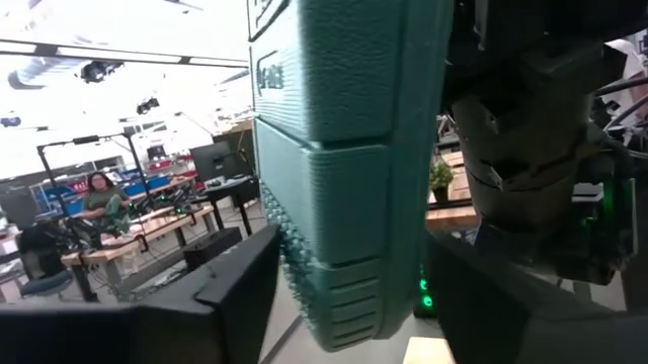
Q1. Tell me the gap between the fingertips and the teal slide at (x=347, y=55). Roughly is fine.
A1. Around 6 centimetres.

